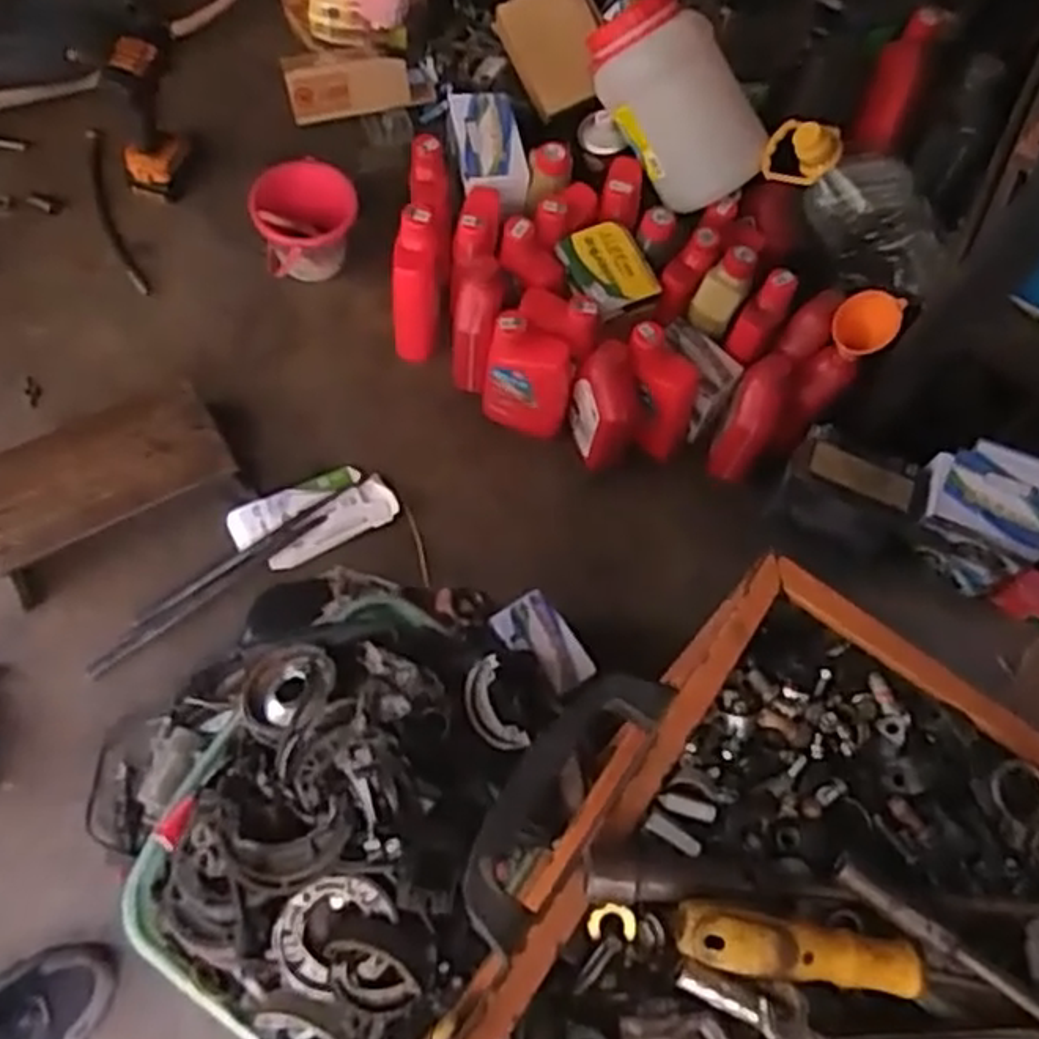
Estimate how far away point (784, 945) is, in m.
0.425
